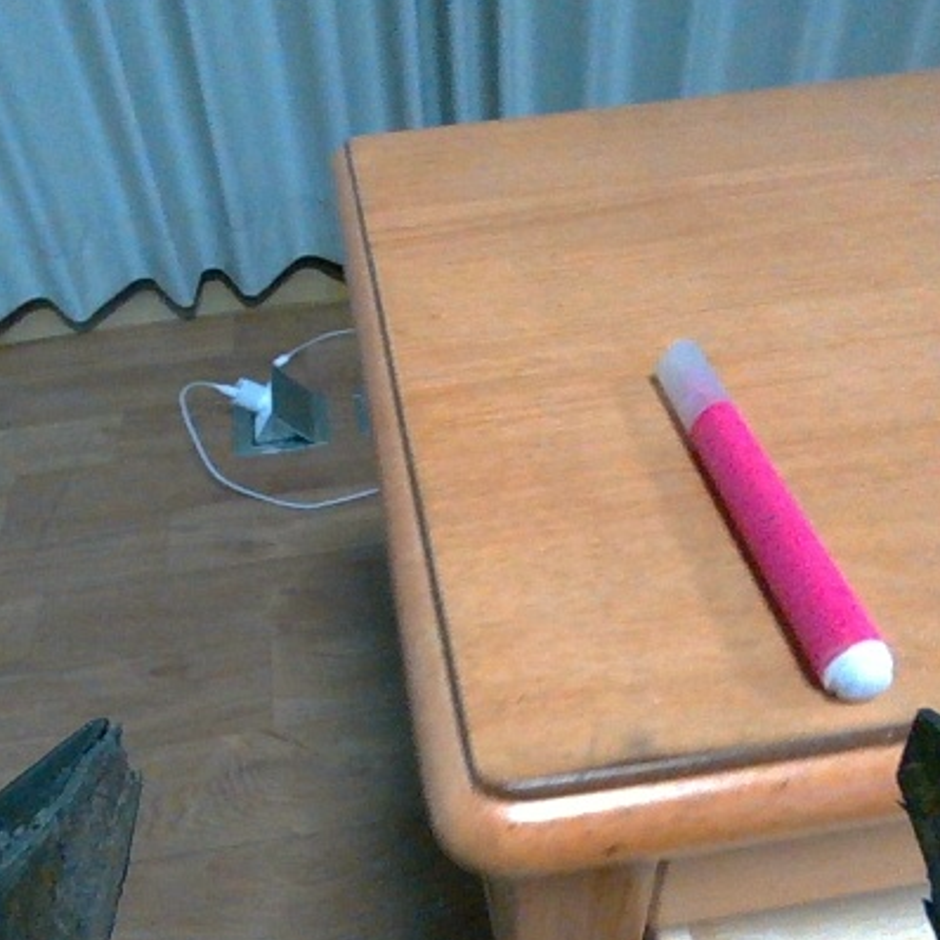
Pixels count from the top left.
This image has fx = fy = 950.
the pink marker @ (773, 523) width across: 1.7 cm
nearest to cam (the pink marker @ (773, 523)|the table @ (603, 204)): the pink marker
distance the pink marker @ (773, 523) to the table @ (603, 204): 25.4 cm
